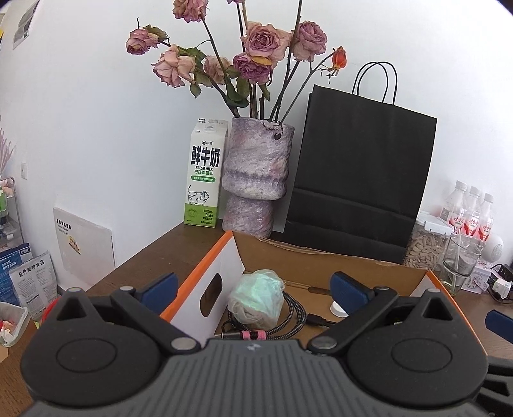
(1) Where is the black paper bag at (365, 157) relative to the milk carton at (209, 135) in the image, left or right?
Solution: right
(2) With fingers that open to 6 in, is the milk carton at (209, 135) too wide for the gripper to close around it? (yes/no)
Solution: no
